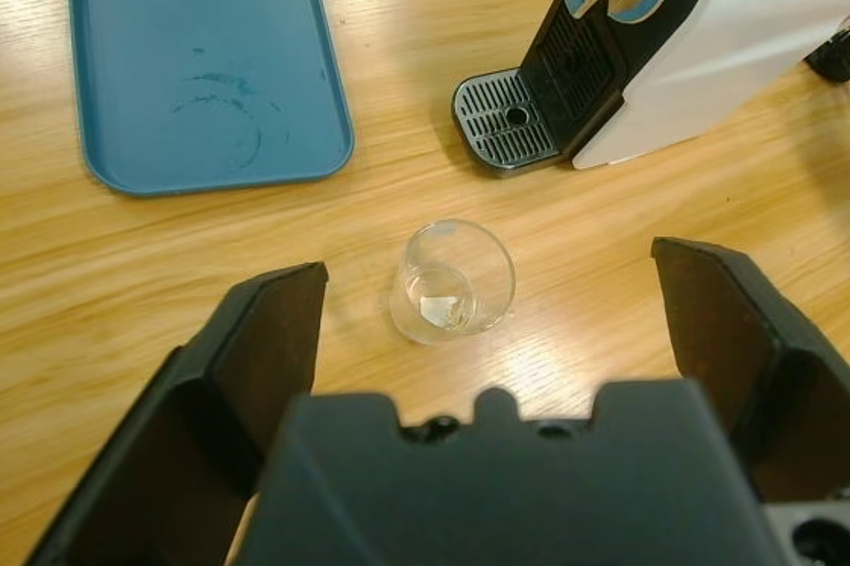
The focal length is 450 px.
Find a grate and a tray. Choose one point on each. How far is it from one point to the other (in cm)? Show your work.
Grate: pixel (504, 128), depth ≈ 37.0 cm
Tray: pixel (210, 90), depth ≈ 32.5 cm
Difference across the image ≈ 21.6 cm
Depth difference = 37.0 - 32.5 = 4.5 cm
Total distance = √(difference across the image² + depth difference²) = √(21.6² + 4.5²) = 22.1 cm
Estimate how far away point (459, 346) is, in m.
0.343
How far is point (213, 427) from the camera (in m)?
0.078
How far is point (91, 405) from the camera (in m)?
0.265
